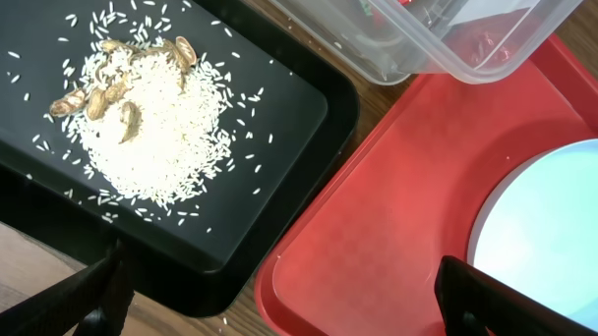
**Give the distance from the end effector fingertips to the black tray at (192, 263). Report lengths in inches.**
approx 6.7 in

